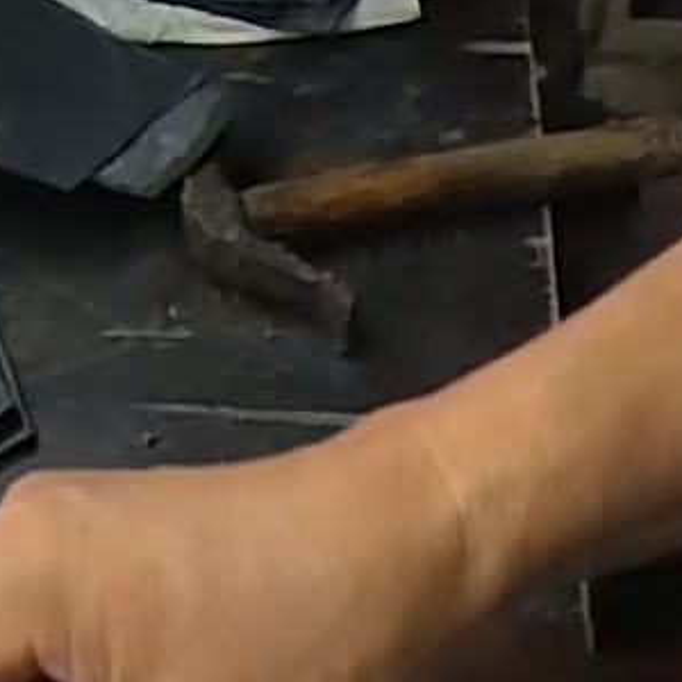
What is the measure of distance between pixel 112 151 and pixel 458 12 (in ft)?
0.650

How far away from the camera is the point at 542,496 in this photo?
0.267 metres

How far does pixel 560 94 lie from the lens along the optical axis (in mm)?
1894

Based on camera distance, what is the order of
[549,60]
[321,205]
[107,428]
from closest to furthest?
[107,428] < [321,205] < [549,60]

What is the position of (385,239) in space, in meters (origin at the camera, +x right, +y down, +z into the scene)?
(0.016, -0.037, 0.499)

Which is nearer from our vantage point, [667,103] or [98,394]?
[98,394]

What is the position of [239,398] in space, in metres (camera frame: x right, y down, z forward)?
(-0.032, 0.018, 0.435)

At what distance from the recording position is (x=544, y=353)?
0.301 meters

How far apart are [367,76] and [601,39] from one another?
1.423m

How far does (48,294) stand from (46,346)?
0.077 feet

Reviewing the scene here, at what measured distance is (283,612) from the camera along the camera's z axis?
0.247m

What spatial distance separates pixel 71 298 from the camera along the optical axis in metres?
0.466

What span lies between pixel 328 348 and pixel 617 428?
181 mm

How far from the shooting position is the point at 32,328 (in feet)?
1.497

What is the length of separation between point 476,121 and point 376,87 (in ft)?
0.152

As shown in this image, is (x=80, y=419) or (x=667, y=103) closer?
(x=80, y=419)

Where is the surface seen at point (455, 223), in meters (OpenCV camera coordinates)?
(0.041, -0.042, 0.496)

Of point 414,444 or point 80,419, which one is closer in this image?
point 414,444

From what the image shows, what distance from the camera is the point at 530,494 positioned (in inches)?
10.50

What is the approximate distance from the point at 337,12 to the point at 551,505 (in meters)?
0.352

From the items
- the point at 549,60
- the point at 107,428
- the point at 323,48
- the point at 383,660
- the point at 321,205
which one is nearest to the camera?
the point at 383,660

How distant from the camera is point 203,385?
0.439m

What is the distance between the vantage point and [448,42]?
0.588m
